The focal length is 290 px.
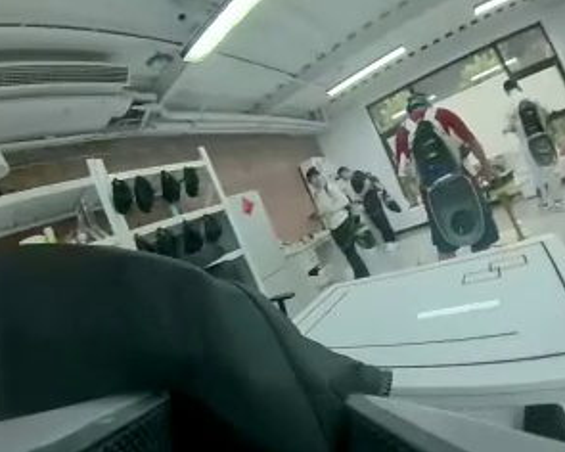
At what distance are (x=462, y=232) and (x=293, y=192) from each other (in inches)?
122.65

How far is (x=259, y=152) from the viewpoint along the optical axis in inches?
170.40

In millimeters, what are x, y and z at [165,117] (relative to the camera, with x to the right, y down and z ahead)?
(-1147, -1098, 2699)

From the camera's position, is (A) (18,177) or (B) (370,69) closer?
(A) (18,177)

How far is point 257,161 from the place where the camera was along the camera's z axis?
4204 millimetres

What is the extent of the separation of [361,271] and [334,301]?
8.343 feet

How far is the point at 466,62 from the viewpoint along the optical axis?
163.08 inches

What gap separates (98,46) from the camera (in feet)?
5.925

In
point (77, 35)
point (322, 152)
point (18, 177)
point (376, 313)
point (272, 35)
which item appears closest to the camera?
point (376, 313)

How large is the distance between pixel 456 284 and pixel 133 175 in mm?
2006

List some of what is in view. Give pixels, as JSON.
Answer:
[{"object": "garment", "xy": [148, 341]}]

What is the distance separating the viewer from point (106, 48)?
187.3 centimetres

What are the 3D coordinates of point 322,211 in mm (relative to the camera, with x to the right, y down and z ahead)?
(465, -168, 3349)

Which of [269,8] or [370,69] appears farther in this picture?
[370,69]

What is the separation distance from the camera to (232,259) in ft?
7.654

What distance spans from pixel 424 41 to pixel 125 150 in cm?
449.0

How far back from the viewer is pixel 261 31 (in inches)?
103.24

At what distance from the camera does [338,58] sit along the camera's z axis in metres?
3.536
